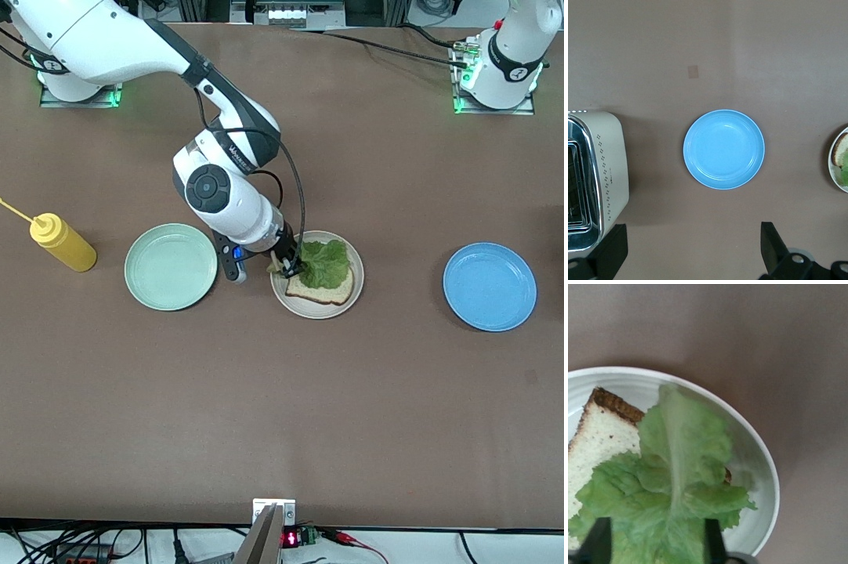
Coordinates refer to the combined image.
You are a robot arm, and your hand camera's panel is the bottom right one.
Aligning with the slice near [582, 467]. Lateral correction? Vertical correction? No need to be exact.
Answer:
left 5 cm and up 2 cm
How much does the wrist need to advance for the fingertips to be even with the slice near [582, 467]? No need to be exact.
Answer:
6 cm
